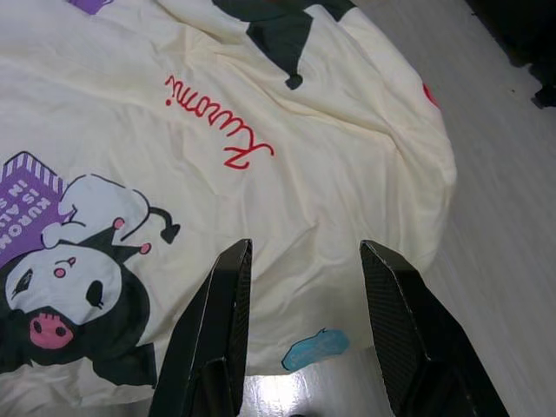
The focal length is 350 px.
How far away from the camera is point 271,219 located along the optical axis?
0.320 m

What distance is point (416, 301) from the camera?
0.080 metres

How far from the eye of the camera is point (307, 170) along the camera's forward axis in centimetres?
33.6

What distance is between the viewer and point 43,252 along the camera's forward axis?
0.315 meters

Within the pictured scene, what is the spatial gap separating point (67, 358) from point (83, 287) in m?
0.083

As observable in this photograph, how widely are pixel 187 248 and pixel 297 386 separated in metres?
0.468

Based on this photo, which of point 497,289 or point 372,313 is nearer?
point 372,313

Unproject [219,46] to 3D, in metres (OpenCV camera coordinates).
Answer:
(-0.067, -0.180, 0.400)

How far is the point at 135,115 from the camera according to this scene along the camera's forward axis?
38.1 cm

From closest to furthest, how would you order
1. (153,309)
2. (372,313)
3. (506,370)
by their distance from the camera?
(372,313) < (153,309) < (506,370)

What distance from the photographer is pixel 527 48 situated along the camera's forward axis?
86.3 centimetres

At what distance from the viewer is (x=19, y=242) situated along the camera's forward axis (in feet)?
1.051

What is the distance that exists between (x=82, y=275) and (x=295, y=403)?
1.624ft

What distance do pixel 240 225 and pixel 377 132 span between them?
0.527ft

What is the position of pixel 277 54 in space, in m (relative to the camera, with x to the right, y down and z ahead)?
(-0.001, -0.159, 0.372)

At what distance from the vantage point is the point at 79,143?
364 mm

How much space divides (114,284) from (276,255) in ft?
0.471

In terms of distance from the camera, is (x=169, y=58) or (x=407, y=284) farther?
(x=169, y=58)

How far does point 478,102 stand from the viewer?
35.56 inches

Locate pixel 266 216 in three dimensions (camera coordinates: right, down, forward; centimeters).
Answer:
(-1.1, 1.1, 32.1)

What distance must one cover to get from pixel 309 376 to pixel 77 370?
0.434 meters

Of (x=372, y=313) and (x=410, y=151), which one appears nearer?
(x=372, y=313)

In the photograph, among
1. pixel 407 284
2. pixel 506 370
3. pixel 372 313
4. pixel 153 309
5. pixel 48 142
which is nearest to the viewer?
pixel 407 284
